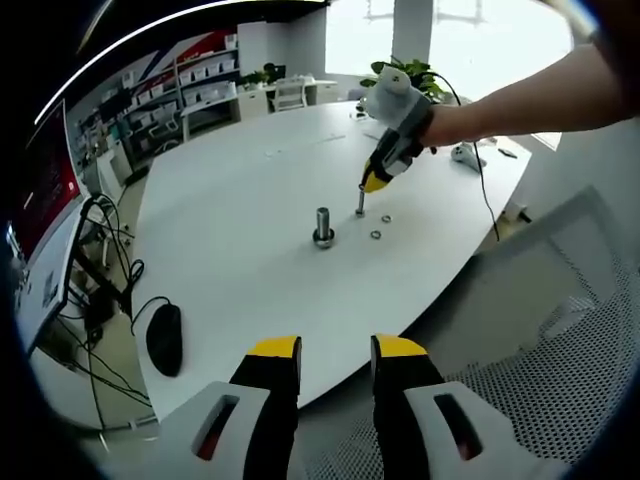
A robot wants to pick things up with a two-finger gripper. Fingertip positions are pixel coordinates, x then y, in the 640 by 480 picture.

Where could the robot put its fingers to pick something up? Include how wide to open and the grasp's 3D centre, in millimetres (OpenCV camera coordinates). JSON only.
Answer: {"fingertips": [[311, 220], [337, 229]], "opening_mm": 45, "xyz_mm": [-10, -27, 329]}

